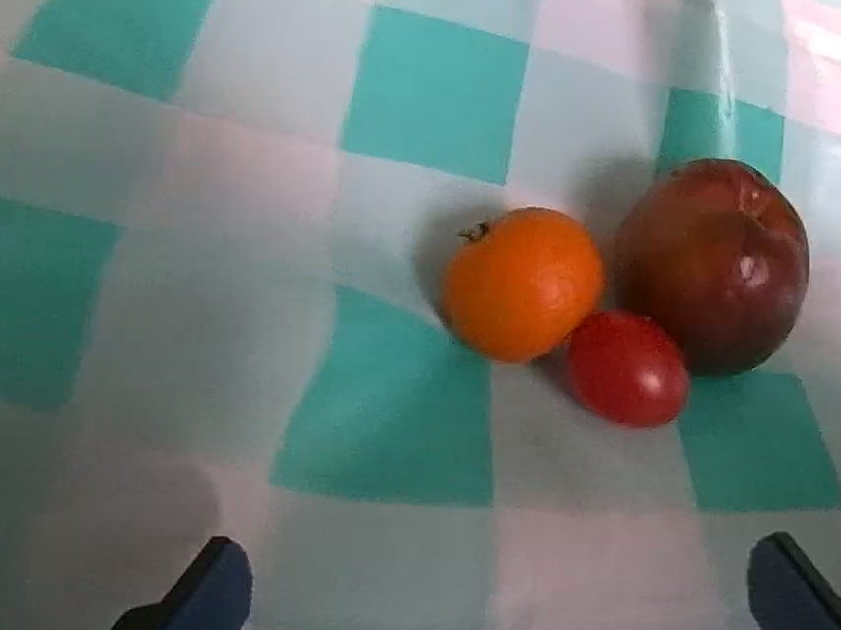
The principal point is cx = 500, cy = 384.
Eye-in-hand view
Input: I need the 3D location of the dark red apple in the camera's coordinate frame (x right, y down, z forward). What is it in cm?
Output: (5.8, -3.0, 16.1)
